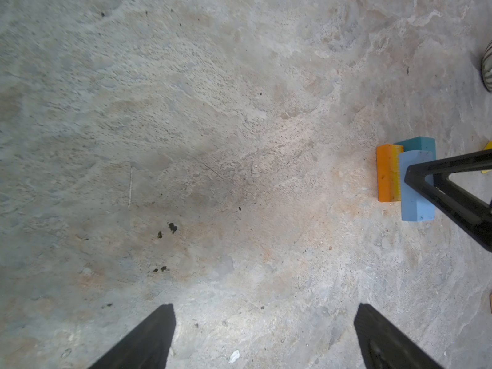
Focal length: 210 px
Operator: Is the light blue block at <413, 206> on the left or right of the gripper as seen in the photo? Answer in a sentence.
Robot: Compared with the jaws, the light blue block at <413, 206> is off to the right.
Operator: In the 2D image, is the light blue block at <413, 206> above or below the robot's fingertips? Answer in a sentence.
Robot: In the 2D image, the light blue block at <413, 206> is above the robot's fingertips.
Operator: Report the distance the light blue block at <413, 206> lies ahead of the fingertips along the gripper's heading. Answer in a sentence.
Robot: The light blue block at <413, 206> lies ahead of the gripper tips, along the gripper axis, by 9.9 centimetres.
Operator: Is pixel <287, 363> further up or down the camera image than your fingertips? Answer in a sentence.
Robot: Pixel <287, 363> is further down in the camera image.
